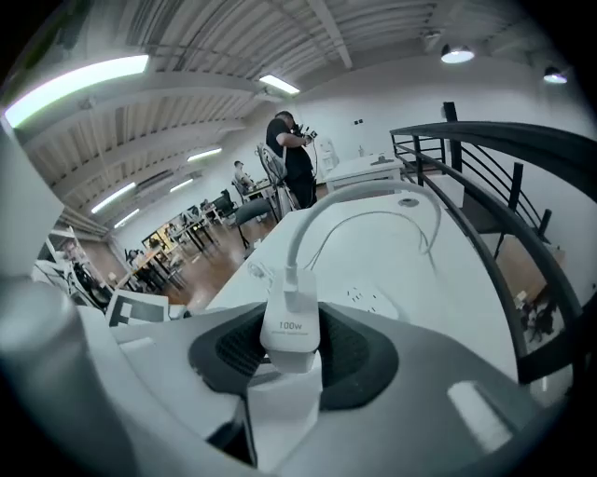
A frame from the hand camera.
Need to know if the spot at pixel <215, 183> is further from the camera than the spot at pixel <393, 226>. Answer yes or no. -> Yes.
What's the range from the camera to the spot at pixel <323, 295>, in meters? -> 0.244
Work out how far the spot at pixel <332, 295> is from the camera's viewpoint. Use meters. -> 0.237
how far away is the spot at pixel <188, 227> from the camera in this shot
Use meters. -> 2.957
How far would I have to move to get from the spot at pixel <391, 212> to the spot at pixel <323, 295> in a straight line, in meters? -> 0.312
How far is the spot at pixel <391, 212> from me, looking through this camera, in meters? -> 0.364
